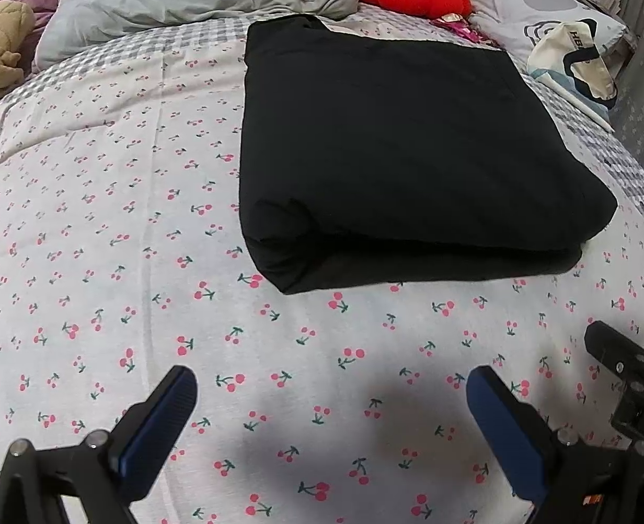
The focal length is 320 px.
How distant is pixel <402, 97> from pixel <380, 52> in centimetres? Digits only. 11.9
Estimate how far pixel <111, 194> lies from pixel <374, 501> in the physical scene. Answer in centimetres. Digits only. 34.0
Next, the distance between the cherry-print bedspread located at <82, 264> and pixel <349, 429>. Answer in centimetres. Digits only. 24.9
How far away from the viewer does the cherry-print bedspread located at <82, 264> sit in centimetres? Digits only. 22.1
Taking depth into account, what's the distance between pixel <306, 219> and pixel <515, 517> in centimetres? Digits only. 24.1
